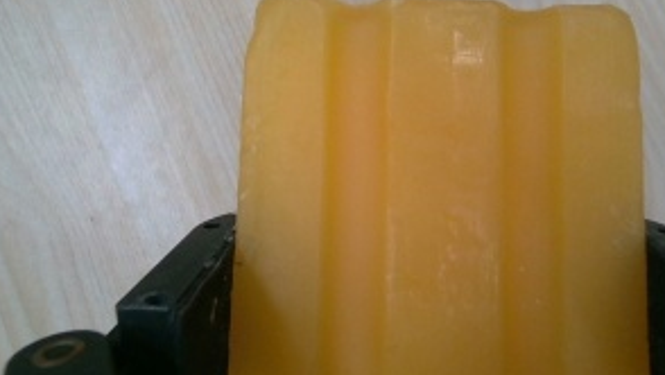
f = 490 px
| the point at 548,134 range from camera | 80 mm |
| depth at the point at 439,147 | 81 mm |
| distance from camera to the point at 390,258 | 78 mm |
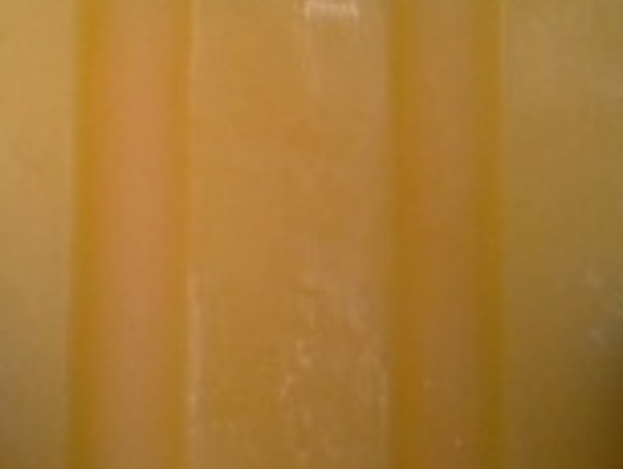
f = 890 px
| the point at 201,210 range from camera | 80 mm |
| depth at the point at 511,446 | 83 mm |
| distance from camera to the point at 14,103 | 80 mm |
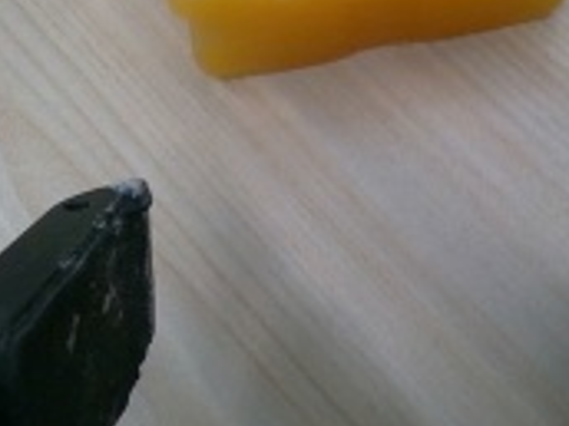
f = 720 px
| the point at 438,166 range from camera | 130 mm |
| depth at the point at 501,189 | 127 mm |
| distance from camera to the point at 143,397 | 124 mm |
